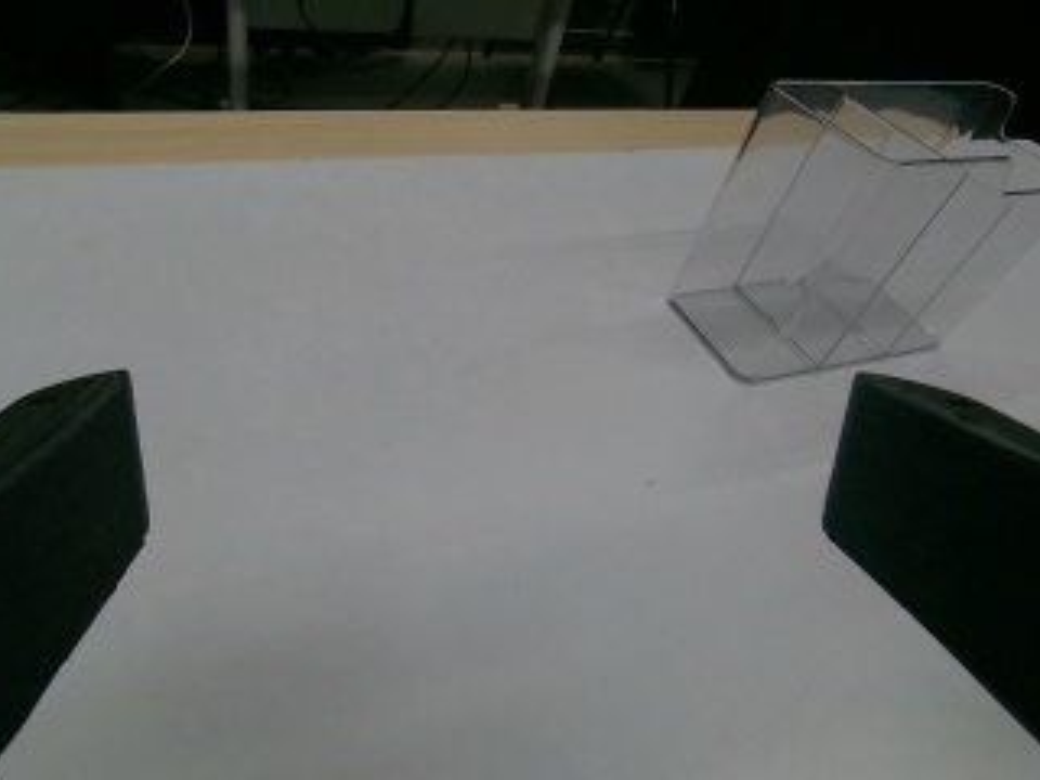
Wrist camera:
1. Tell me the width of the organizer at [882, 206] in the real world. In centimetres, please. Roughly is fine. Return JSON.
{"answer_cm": 16}
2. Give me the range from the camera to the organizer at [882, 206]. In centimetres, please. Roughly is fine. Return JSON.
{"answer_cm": 23}
